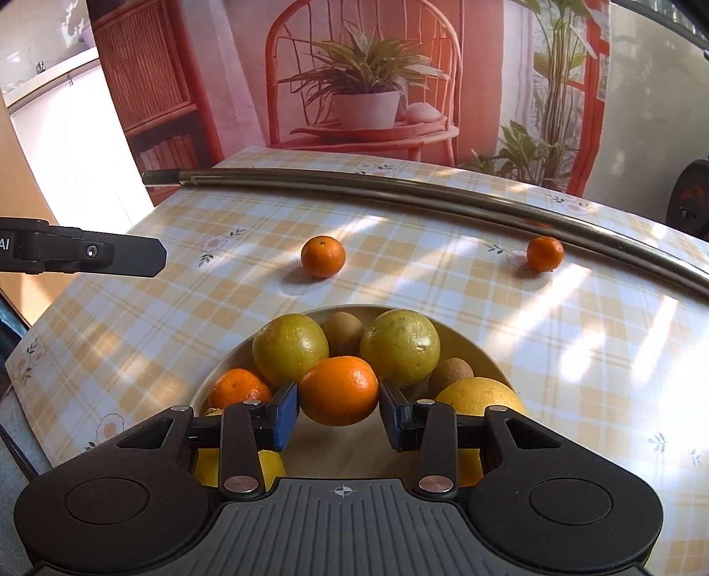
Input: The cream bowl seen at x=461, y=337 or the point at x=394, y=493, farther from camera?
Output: the cream bowl seen at x=461, y=337
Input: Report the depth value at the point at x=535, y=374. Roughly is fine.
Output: about 20 centimetres
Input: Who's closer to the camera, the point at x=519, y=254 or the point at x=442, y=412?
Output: the point at x=442, y=412
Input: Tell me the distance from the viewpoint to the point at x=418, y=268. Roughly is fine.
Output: about 28 centimetres
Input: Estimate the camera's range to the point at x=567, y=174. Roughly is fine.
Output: about 73 centimetres
